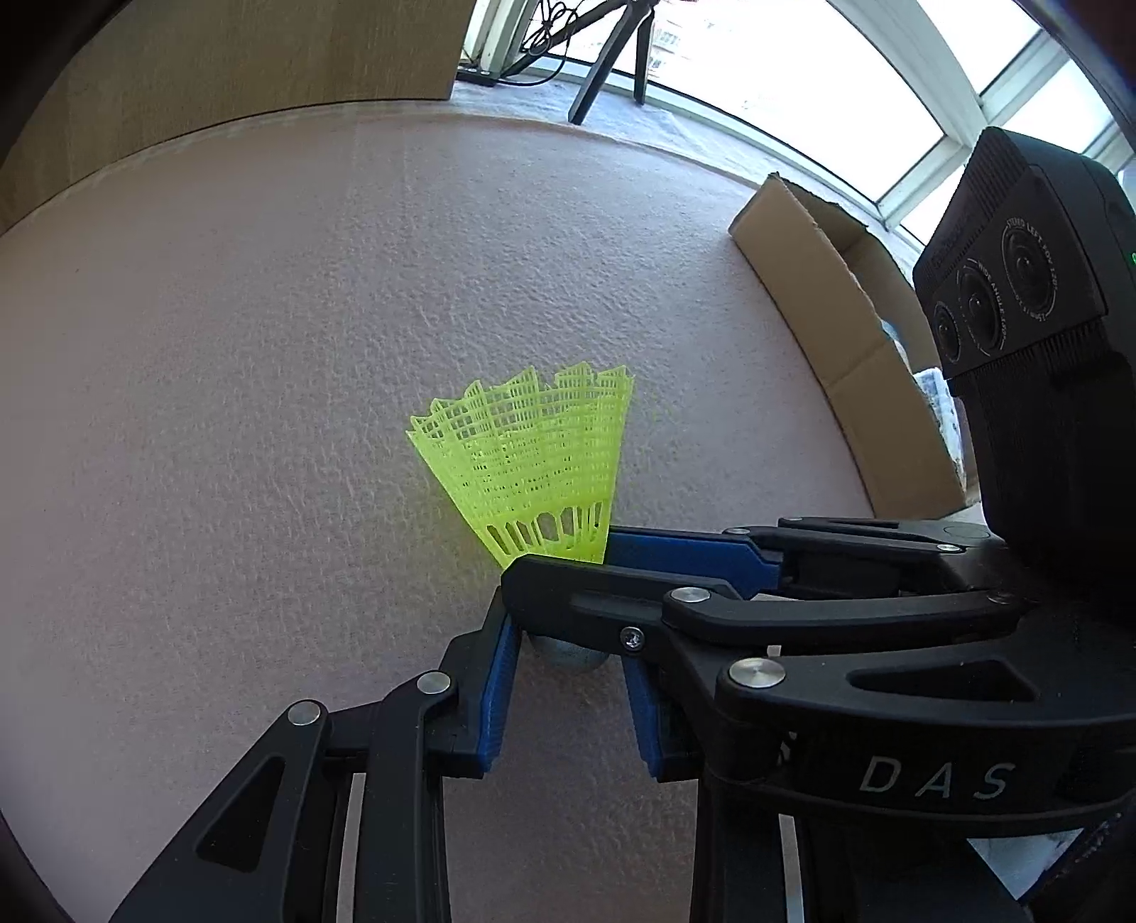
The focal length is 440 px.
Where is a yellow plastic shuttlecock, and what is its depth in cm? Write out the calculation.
Position in the image: (522, 453)
Edge pixels: (431, 471), (618, 461)
Apparent span = sqrt((618 - 431)^2 + (471 - 461)^2) = 187 px
True span ≈ 6.5 cm
Depth = focal length * true span / apparent span = 440 * 6.5 / 187 = 15.3 cm
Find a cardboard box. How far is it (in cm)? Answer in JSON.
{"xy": [830, 277], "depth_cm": 23.4}
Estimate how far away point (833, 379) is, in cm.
25.6
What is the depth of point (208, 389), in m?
0.12
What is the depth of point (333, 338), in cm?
15.1
